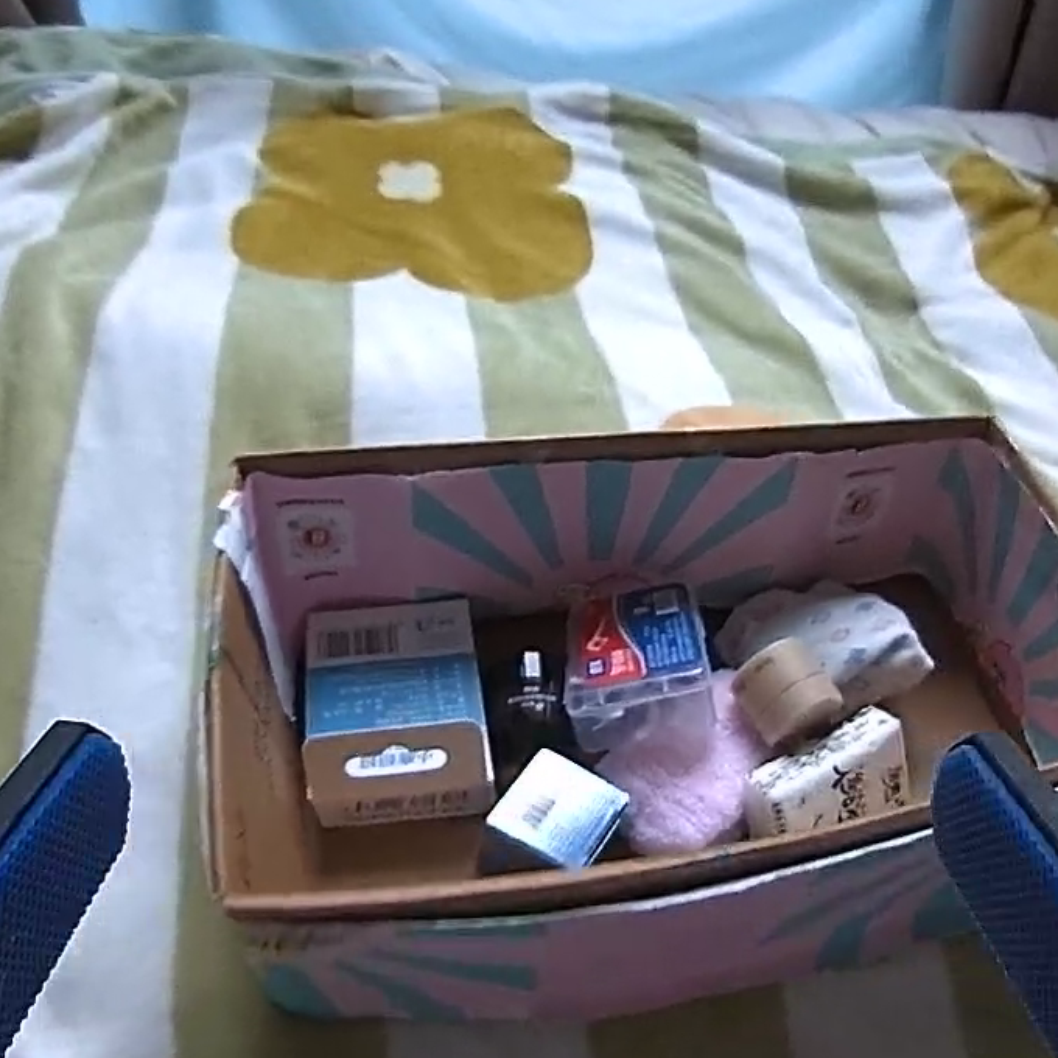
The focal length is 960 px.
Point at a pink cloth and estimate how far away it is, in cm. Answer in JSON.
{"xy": [688, 792], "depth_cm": 33.9}
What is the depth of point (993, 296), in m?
0.679
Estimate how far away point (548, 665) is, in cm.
37.8
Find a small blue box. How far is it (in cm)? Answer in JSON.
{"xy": [557, 814], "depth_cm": 31.1}
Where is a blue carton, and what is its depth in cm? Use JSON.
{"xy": [397, 713], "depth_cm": 34.9}
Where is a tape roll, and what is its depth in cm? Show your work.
Location: (784, 691)
Edges: (744, 721), (825, 672)
Span in the image = √((825 - 744)² + (721 - 672)²) = 95 px
Real span ≈ 3.7 cm
Depth = focal length · real span / span in the image = 960 · 3.7 / 95 = 37.4 cm
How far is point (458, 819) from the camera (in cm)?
35.2
